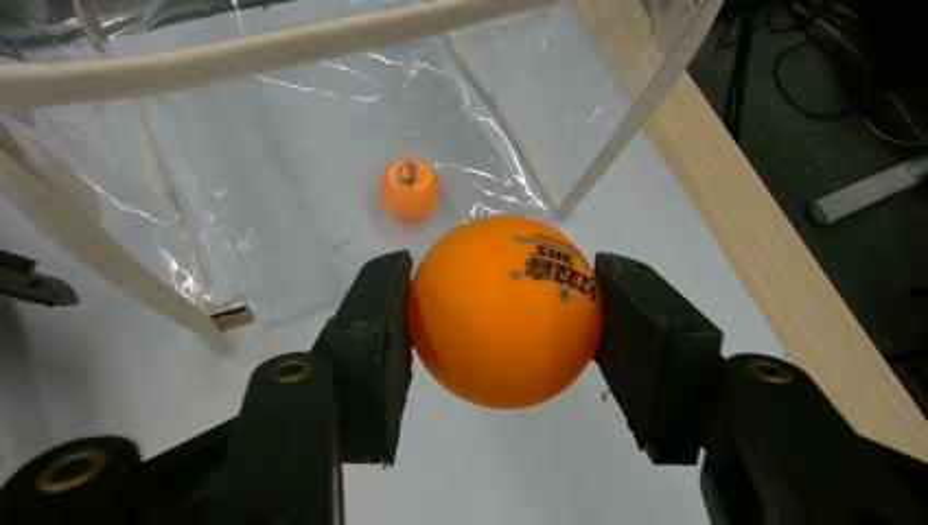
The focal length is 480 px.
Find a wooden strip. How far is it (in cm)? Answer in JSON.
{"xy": [830, 346], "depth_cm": 37.1}
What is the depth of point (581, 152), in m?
0.369
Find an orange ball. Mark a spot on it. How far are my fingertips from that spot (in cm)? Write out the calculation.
Where the fingertips would meet: at (501, 289), depth ≈ 11.2 cm
Orange ball: at (410, 182), depth ≈ 29.6 cm
Ahead = object depth - fingertip depth = 29.6 - 11.2 = 18.4 cm
Right of the fingertips ≈ -4.2 cm
Down from the fingertips ≈ -5.6 cm
Total distance = sqrt(ahead^2 + right^2 + down^2) = sqrt(18.4^2 + (-4.2)^2 + (-5.6)^2) = 19.7 cm
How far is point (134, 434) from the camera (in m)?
0.257
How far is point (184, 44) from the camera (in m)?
0.333
